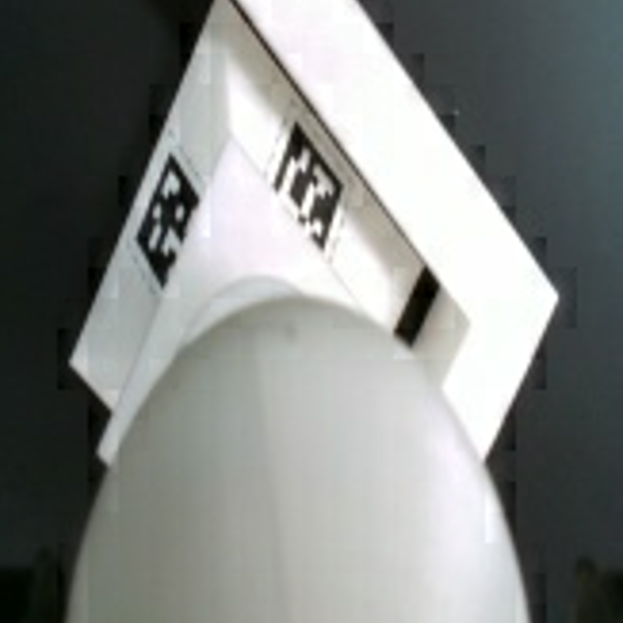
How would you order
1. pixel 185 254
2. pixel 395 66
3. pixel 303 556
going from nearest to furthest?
1. pixel 303 556
2. pixel 185 254
3. pixel 395 66

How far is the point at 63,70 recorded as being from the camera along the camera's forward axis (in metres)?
0.19

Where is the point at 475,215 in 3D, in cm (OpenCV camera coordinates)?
(4.9, -1.6, 18.2)

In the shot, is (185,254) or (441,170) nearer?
(185,254)

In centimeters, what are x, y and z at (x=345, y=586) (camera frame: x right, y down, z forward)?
(0.4, 1.9, 7.3)

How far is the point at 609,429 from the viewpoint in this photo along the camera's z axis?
0.756ft

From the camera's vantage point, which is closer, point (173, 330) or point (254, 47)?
point (173, 330)

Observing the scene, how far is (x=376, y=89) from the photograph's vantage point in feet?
0.57

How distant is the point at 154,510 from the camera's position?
7.7 cm

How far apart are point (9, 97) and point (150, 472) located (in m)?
0.14

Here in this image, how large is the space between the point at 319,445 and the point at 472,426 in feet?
0.41

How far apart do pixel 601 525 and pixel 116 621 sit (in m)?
0.21

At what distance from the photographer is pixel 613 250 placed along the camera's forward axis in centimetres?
22.2

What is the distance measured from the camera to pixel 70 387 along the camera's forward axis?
0.21 m

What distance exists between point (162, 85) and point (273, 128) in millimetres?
39

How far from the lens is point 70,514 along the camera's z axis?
0.694ft

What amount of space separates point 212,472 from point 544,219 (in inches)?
6.76

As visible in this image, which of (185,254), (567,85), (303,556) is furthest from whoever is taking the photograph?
(567,85)

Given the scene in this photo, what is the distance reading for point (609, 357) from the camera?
8.92 inches

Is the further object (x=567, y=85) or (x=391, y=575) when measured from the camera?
(x=567, y=85)

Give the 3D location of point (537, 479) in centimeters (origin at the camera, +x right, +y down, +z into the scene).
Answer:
(8.3, 3.5, 23.0)

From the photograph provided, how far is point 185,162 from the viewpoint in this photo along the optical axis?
0.19m
